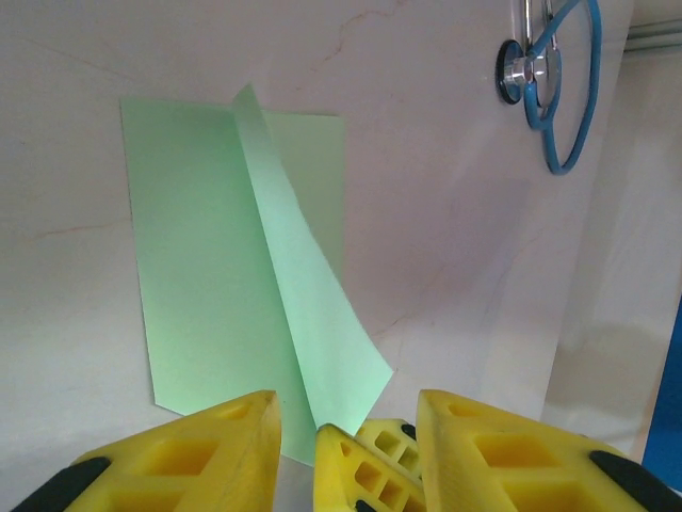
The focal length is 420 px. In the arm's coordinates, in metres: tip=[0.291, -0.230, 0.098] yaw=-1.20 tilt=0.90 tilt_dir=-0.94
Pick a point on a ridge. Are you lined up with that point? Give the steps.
Ridge: pixel (279, 277)
Going straight down, the gripper lands at: (165, 322)
Gap right in the image ≈ 0.048 m
Gap up in the image ≈ 0.005 m
Image right, in the arm's axes = (cos(yaw), sin(yaw)) = (cos(-1.20), sin(-1.20)) = (0.362, -0.932)
Image up, in the arm's axes = (-sin(yaw), cos(yaw)) = (0.932, 0.362)
Move = gap right * image right + gap up * image up = 0.048 * (0.362, -0.932) + 0.005 * (0.932, 0.362) = (0.022, -0.043) m
New position = tip + move = (0.291, -0.230) + (0.022, -0.043) = (0.313, -0.273) m
Length of the move = sqrt(0.022^2 + (-0.043)^2) = 0.048 m
Lined up (within 0.02 m)? 0.048 >= 0.02, so no
